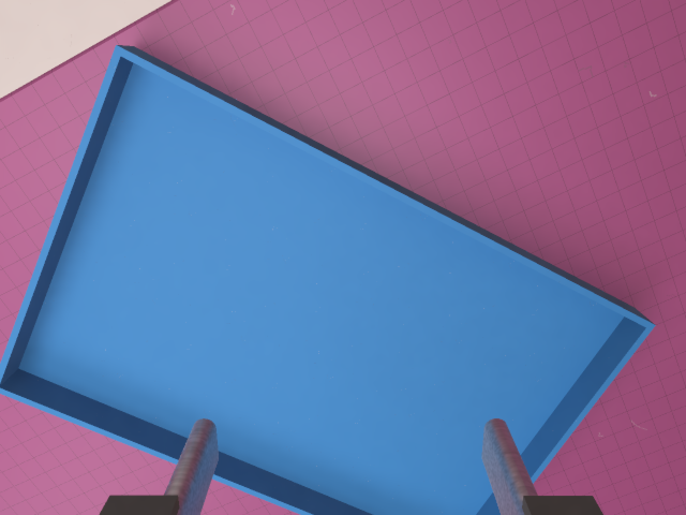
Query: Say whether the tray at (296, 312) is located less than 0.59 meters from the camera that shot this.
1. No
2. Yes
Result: 2
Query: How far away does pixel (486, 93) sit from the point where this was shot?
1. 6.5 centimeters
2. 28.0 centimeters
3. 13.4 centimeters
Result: 2
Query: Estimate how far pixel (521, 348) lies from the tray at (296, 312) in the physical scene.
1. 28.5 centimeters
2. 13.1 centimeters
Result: 2
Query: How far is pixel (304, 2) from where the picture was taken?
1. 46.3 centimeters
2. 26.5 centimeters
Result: 2
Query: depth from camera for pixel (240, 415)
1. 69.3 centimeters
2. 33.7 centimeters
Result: 2
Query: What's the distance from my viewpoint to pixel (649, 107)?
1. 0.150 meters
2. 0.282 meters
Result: 2
